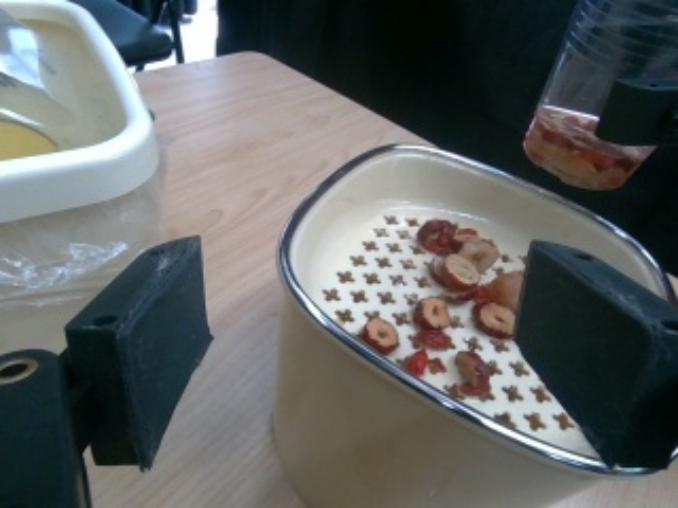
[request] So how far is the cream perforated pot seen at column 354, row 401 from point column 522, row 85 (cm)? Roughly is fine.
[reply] 122 centimetres
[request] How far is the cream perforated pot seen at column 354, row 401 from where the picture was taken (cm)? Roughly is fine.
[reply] 15 centimetres
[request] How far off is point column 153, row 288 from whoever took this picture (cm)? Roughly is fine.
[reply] 7 centimetres
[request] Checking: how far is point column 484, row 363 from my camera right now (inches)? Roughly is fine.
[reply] 7 inches
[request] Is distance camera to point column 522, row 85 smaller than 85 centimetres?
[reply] No
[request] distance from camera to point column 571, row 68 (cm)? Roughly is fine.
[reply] 19 centimetres
